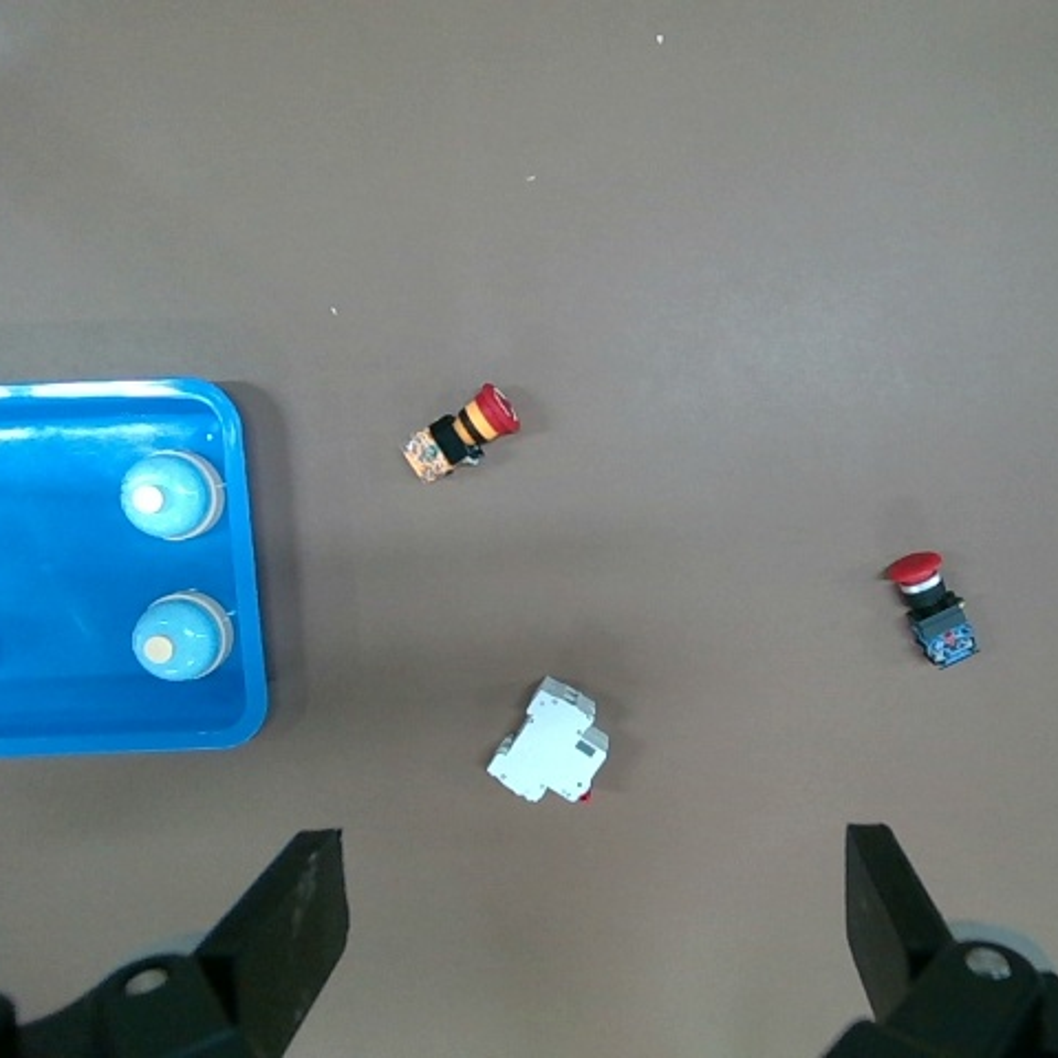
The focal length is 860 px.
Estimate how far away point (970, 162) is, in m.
0.59
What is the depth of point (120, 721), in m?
0.62
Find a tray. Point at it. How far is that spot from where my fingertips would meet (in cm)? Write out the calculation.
Where the fingertips would meet: pixel (594, 843), depth ≈ 16.4 cm
Tray: pixel (51, 583), depth ≈ 62.6 cm
Forward = object depth - fingertip depth = 62.6 - 16.4 = 46.2 cm
Right of the fingertips ≈ -43.3 cm
Down from the fingertips ≈ -2.2 cm
Distance = √(forward² + right² + down²) = √(46.2² + (-43.3)² + (-2.2)²) = 63.4 cm
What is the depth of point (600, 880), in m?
0.66
